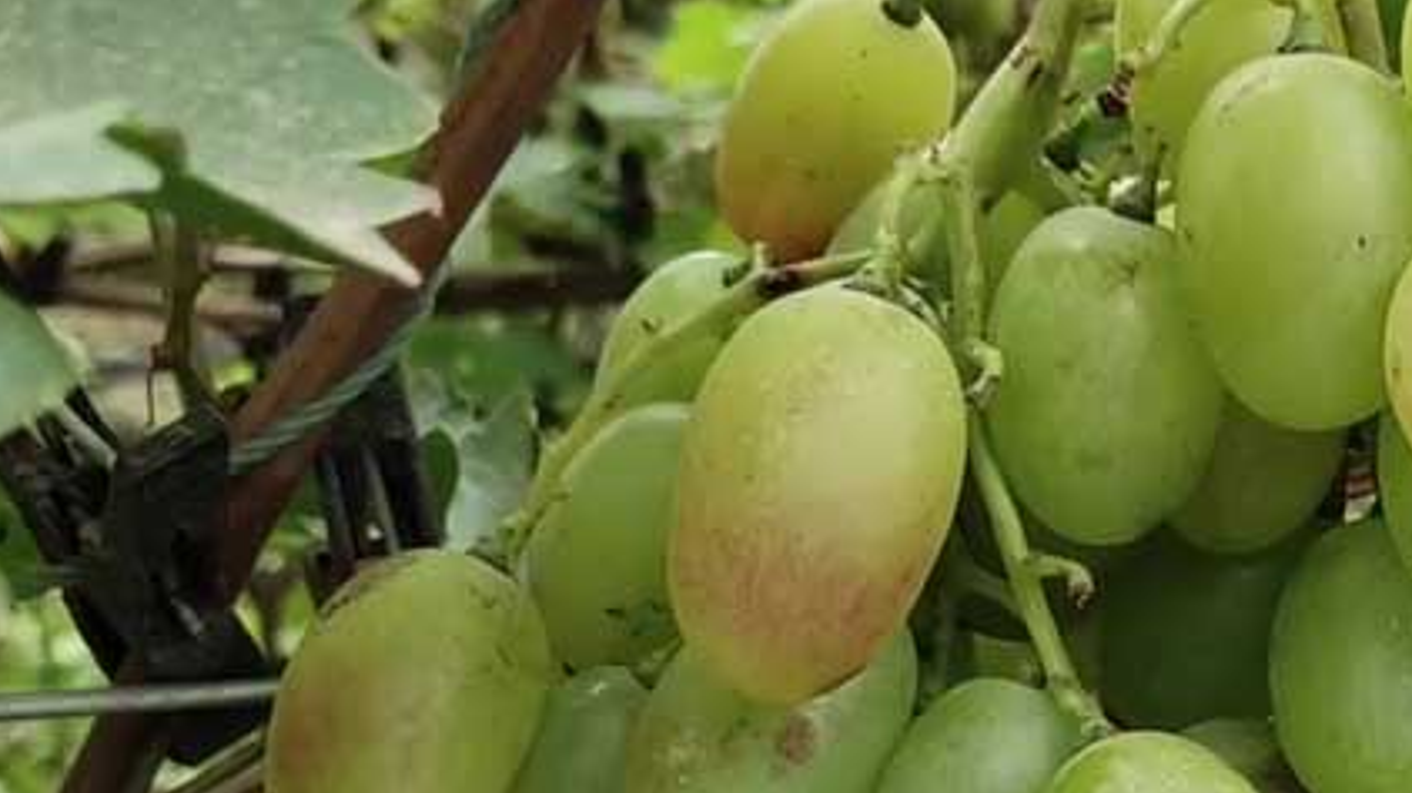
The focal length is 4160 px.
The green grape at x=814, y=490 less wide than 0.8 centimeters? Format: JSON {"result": false}
